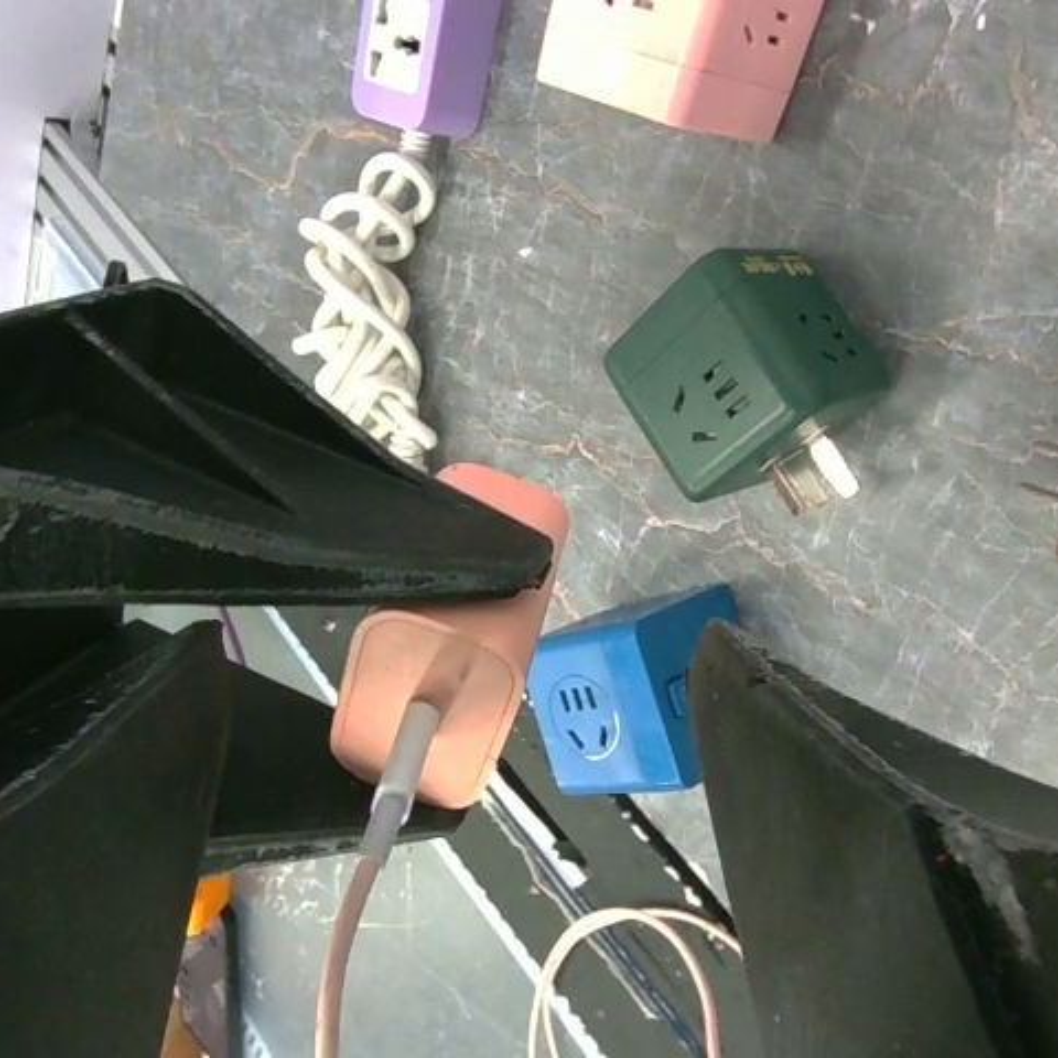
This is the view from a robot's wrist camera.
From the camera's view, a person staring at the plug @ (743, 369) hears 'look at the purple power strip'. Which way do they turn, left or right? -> left
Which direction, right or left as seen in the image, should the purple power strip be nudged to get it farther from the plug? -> left
